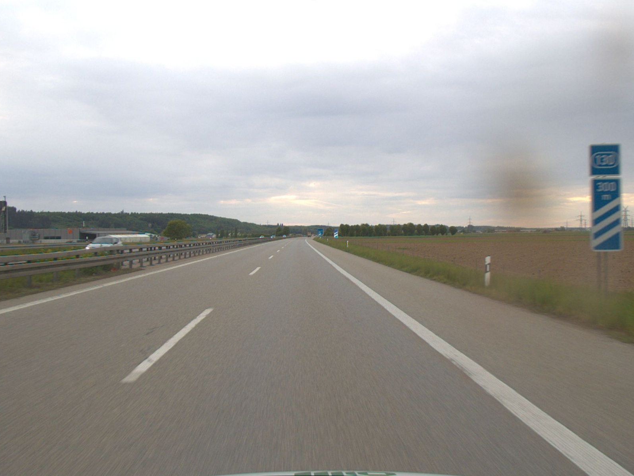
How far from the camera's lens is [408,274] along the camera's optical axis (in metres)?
26.6

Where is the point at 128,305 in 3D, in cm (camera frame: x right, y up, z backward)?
(-405, -138, -1374)

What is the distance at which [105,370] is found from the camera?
7203 millimetres

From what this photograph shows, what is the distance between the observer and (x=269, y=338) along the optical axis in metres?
9.64

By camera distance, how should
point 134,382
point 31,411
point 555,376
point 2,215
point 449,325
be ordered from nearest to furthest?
point 31,411 → point 134,382 → point 555,376 → point 449,325 → point 2,215

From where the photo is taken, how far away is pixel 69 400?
231 inches

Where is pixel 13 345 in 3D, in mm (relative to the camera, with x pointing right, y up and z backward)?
(-4137, -1395, -8695)

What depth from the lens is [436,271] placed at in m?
24.5

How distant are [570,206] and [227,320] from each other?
780cm

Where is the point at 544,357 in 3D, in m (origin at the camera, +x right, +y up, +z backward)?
(2.95, -1.47, -8.34)

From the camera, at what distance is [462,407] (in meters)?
5.85

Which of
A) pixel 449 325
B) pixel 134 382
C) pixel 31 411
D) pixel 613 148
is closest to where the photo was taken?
pixel 31 411

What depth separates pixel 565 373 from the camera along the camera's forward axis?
740cm

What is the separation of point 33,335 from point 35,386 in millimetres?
3476

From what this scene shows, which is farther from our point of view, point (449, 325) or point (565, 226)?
point (565, 226)

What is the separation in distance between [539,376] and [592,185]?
24.9 ft

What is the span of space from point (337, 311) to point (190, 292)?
5296mm

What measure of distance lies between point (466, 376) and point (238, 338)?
12.3 feet

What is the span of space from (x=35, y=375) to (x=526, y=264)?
61.8 m

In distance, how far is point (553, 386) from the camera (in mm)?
6789

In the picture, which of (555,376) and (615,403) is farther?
(555,376)

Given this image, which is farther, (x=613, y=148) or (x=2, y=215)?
(x=2, y=215)

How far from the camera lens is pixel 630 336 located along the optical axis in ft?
32.6
